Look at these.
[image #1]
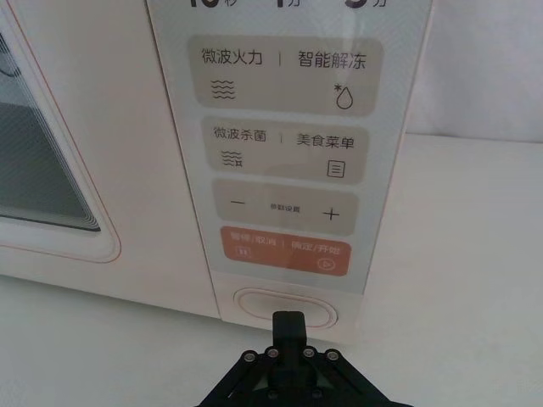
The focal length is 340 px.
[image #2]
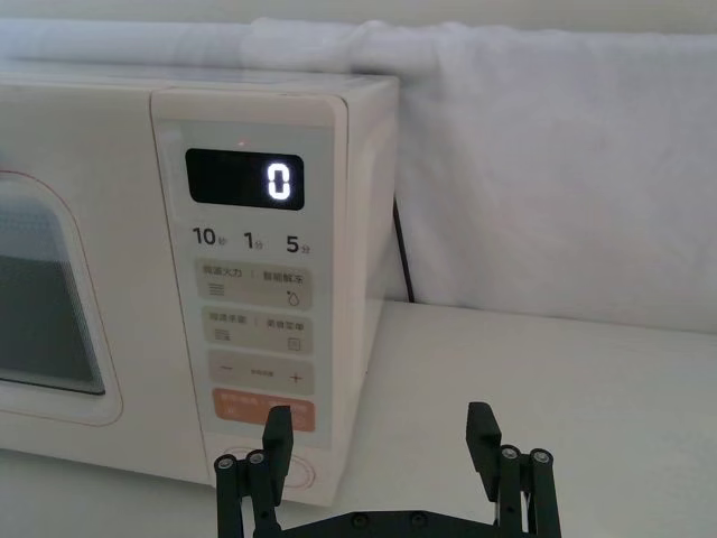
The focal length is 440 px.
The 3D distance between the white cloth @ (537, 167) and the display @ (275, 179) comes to 33.7 cm.
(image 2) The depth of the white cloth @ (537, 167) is 43.9 cm.
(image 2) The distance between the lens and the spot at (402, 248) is 50.8 cm.
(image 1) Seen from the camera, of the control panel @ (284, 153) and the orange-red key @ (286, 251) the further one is the orange-red key.
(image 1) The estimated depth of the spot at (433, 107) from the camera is 38.3 cm.
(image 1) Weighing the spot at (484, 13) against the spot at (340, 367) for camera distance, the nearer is the spot at (340, 367).
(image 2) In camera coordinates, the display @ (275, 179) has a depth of 18.7 cm.
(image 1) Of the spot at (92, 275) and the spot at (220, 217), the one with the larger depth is the spot at (92, 275).
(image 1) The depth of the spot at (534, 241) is 26.8 cm.
